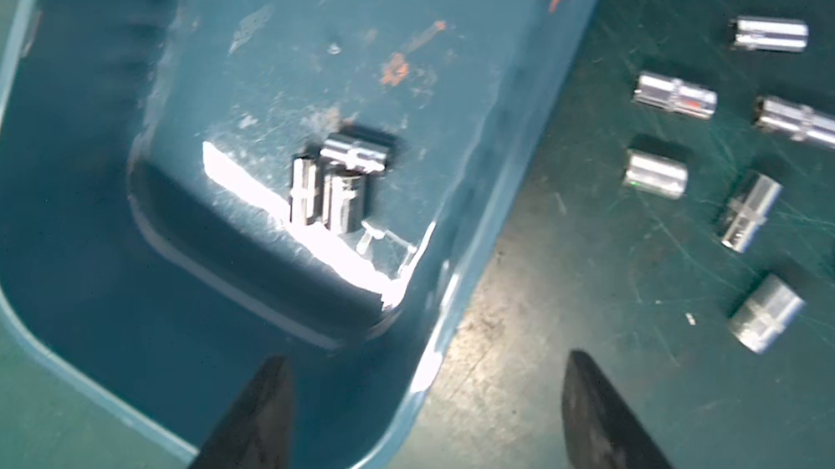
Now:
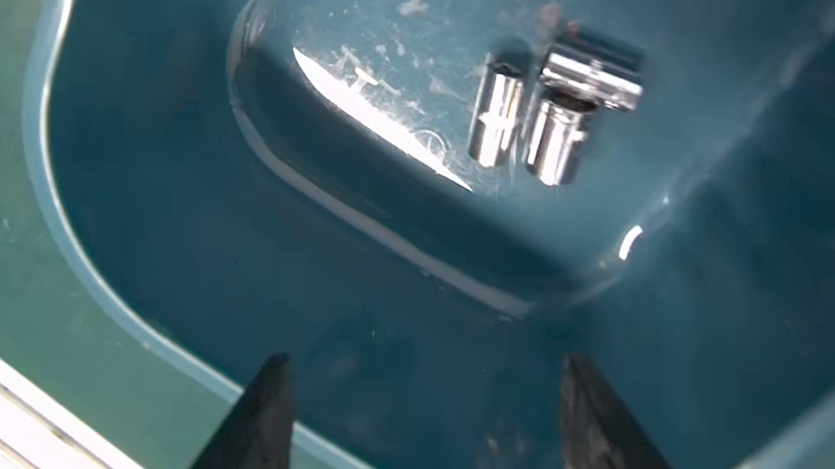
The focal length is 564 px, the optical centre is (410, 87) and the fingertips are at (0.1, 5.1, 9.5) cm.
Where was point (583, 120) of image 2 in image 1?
[353, 183]
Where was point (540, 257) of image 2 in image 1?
[347, 298]
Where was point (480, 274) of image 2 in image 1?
[306, 318]
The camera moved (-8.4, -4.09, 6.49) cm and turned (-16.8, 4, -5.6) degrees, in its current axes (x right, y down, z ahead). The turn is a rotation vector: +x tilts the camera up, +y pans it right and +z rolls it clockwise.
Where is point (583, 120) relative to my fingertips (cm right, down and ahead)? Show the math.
In image 1: (353, 183)
Lens distortion: small
With the camera's turn undone = (353, 183) rotated by (16.8, -4, 5.6) degrees = (312, 9)
Disparity in x = 312 - 583 = -271 px
Pixels from centre = 312 - 410 = -98 px
Depth = (focal length * move right - pixels from centre * move ahead) / disparity = (564 * (-8.4) - (-98) * 6.49) / (-271) = (-4737.6 - (-636.02)) / (-271) = -4101.58 / (-271) = 15.1 cm
Right of the camera = (x - centre x) * depth / focal length = (583 - 410) * 15.1 / 564 = 4.6 cm
Down from the camera = (y - centre y) * depth / focal length = (120 - 87) * 15.1 / 564 = 0.9 cm
Offset = (right, down, depth) - fingertips = (4.6, 0.9, 15.1) - (0.1, 5.1, 9.5) = (4.5, -4.2, 5.6) cm
Is that point where the fingertips would close? no
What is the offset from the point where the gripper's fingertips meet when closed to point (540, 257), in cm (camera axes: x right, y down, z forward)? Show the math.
In image 1: (347, 298)
Lens distortion: small
With the camera's turn undone = (347, 298) rotated by (16.8, -4, 5.6) degrees = (300, 117)
Disparity in x = 300 - 540 = -240 px
Pixels from centre = 300 - 410 = -110 px
Depth = (focal length * move right - pixels from centre * move ahead) / disparity = (564 * (-8.4) - (-110) * 6.49) / (-240) = (-4737.6 - (-713.9)) / (-240) = -4023.7 / (-240) = 16.8 cm
Right of the camera ~ 3.9 cm
Down from the camera ~ 4.7 cm
Offset = (right, down, depth) - fingertips = (3.9, 4.7, 16.8) - (0.1, 5.1, 9.5) = (3.8, -0.4, 7.3) cm
Is that point where the fingertips would close? no
